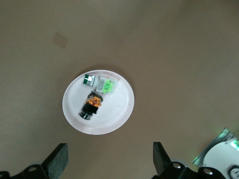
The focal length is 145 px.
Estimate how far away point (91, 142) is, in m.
0.433
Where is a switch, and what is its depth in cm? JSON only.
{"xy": [91, 106], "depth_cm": 35.9}
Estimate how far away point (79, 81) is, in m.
0.354
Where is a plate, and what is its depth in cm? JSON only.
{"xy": [113, 112], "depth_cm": 41.3}
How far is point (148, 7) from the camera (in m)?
0.339
